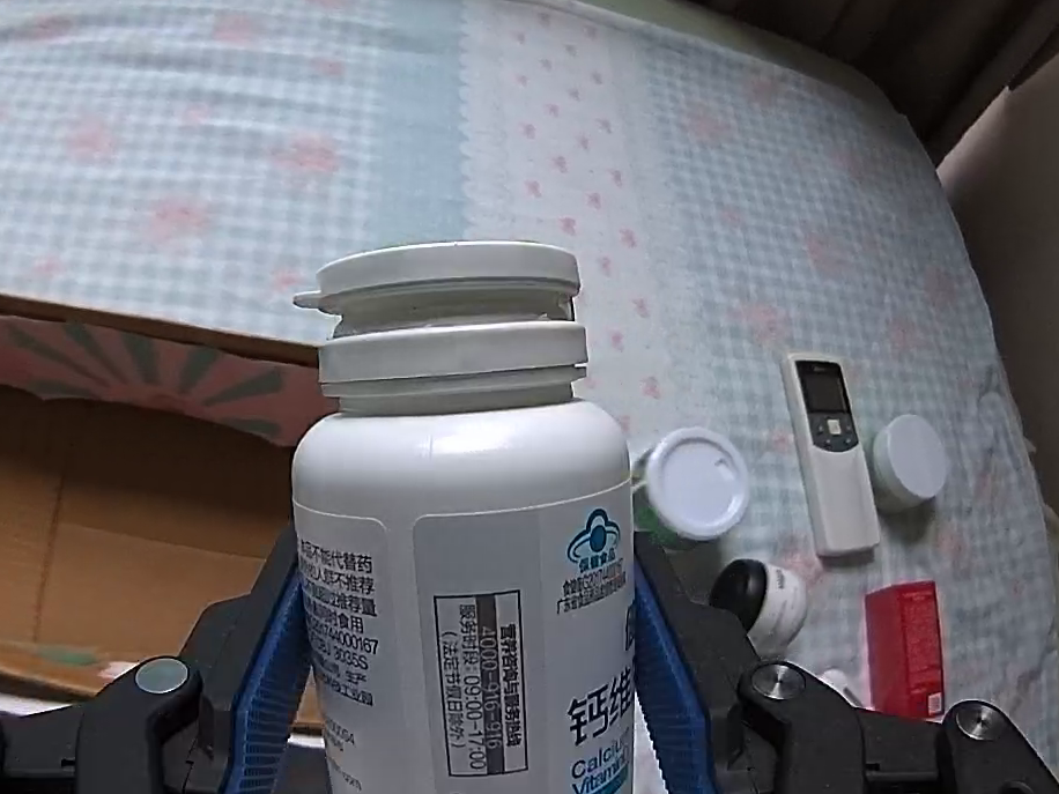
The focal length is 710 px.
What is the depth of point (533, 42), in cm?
60.1
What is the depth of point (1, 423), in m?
0.349
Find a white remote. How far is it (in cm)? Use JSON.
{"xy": [842, 510], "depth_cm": 45.0}
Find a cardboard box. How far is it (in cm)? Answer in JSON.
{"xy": [52, 477], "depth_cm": 34.8}
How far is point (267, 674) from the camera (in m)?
0.080
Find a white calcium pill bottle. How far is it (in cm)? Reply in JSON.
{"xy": [463, 498], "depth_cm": 7.5}
